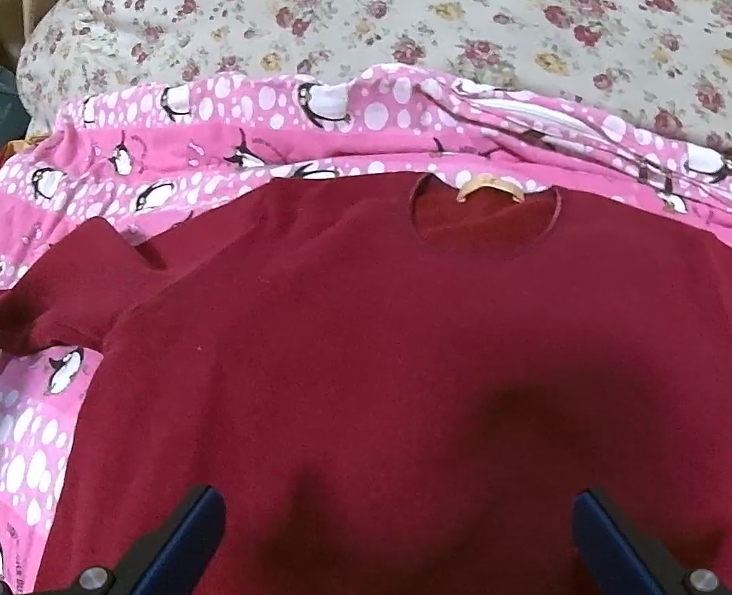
Relative to the surface at (310, 416), the surface at (236, 67) is further back by 22.4 centimeters.
The surface at (496, 352) lies at roughly 17.4 centimeters from the camera.
Straight-line distance, the surface at (315, 208) to the surface at (413, 59): 16.4 centimeters.
Between the surface at (639, 224) and the surface at (315, 208), the one that lies farther from the camera is the surface at (315, 208).
Looking through the camera, the surface at (724, 143) is about 23.0 centimeters away.
